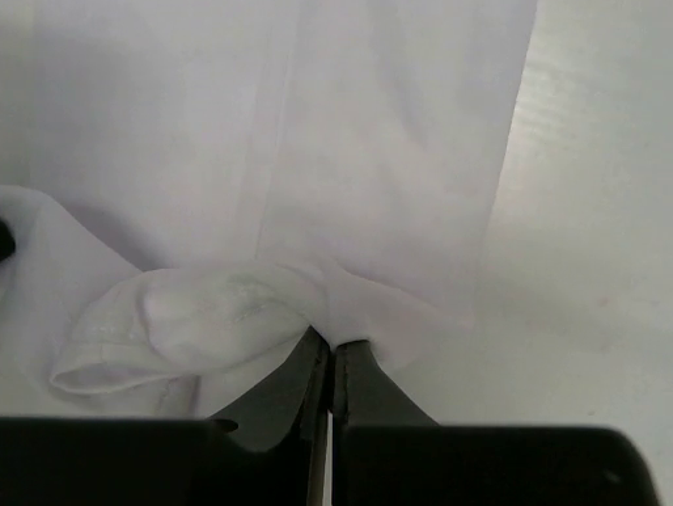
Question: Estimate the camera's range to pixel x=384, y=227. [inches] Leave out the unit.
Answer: 8.9

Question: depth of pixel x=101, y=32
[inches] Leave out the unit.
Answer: 9.0

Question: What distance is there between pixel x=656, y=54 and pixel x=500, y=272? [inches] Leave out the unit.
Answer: 4.2

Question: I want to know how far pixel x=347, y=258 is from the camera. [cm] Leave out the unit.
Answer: 22.9

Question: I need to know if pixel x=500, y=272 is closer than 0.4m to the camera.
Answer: yes

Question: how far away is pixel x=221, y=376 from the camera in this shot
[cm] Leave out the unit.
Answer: 18.0

